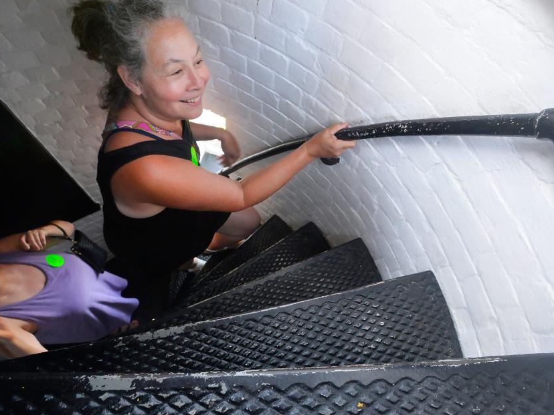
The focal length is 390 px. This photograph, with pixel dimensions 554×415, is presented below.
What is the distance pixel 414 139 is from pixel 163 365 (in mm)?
1127

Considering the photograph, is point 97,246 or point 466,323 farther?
point 97,246

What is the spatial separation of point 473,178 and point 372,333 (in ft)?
2.13

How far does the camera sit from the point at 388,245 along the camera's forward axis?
6.69 feet

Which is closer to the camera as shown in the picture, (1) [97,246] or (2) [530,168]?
(2) [530,168]

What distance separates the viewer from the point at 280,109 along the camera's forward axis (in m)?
2.14

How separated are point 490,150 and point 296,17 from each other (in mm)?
892

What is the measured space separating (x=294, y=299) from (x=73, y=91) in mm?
1922

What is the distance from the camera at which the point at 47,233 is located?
1852 millimetres

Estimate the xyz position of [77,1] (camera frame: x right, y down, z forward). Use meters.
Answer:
(-0.94, -0.98, 1.85)

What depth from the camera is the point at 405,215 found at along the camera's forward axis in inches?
69.0

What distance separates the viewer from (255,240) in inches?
125

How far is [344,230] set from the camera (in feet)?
8.38

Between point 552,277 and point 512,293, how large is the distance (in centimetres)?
20

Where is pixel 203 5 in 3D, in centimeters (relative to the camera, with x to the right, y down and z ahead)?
(-33, -92, 179)

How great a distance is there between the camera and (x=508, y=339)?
1.30 metres

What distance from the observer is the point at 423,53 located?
115 cm

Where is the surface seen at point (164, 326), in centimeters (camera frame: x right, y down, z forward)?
(-46, 49, 162)

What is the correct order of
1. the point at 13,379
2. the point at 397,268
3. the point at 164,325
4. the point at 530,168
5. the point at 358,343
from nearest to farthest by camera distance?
the point at 13,379
the point at 530,168
the point at 358,343
the point at 164,325
the point at 397,268

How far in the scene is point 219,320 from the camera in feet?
4.19

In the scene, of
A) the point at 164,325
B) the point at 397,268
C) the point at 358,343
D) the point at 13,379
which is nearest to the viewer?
the point at 13,379

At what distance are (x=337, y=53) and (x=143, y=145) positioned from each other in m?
0.82

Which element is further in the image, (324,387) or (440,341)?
(440,341)
